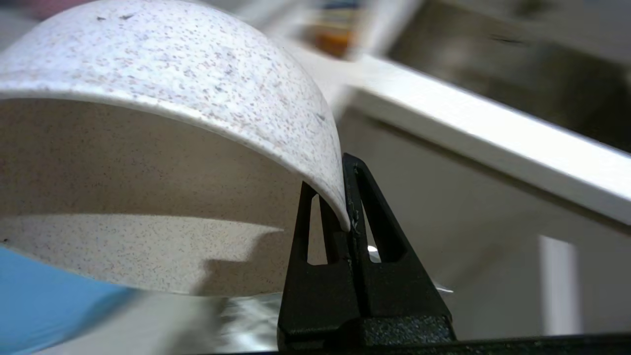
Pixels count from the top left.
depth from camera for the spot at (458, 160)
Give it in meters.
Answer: I'd say 0.43 m.
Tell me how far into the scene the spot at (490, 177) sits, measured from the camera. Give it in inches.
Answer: Close to 16 in.
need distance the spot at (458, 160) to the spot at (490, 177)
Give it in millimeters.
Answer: roughly 45 mm
